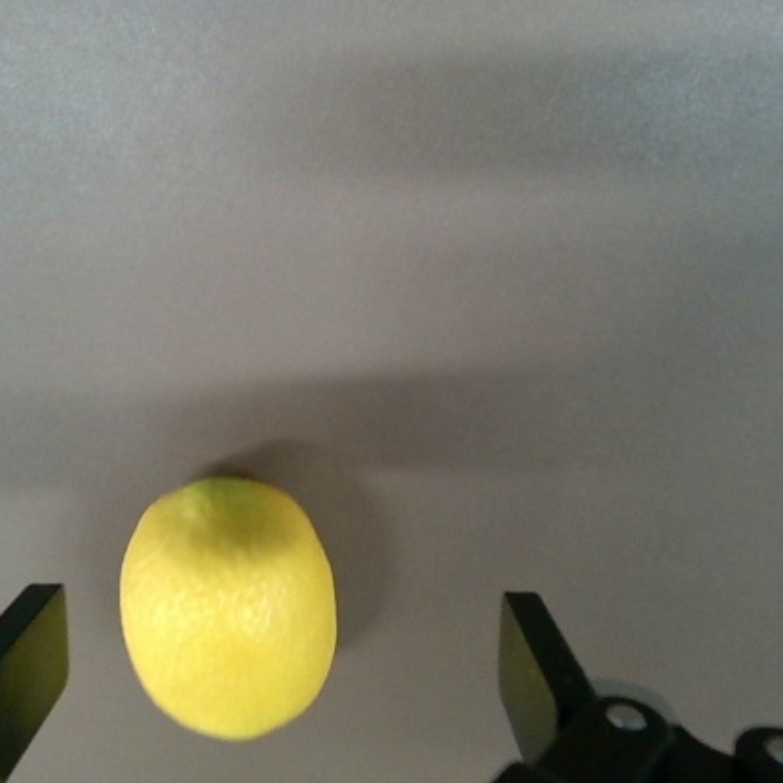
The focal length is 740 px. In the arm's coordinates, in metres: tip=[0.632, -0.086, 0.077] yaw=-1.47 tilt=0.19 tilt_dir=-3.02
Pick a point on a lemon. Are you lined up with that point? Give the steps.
Lemon: at (225, 588)
Going straight down, the gripper lands at: (292, 533)
Offset right in the picture ≈ -0.017 m
Offset up in the picture ≈ -0.007 m
Picture right, in the arm's axes = (cos(yaw), sin(yaw)) = (cos(-1.47), sin(-1.47)) = (0.101, -0.995)
Picture up, in the arm's axes = (-sin(yaw), cos(yaw)) = (0.995, 0.101)
Move = offset right × picture right + offset up × picture up = -0.017 × (0.101, -0.995) + (-0.007) × (0.995, 0.101) = (-0.009, 0.016) m
Goal = tip + move = (0.632, -0.086) + (-0.009, 0.016) = (0.623, -0.070) m
Distance to move = √((-0.009)² + 0.016²) = 0.018 m
Lined up (within 0.02 m)? 0.018 < 0.02, so yes
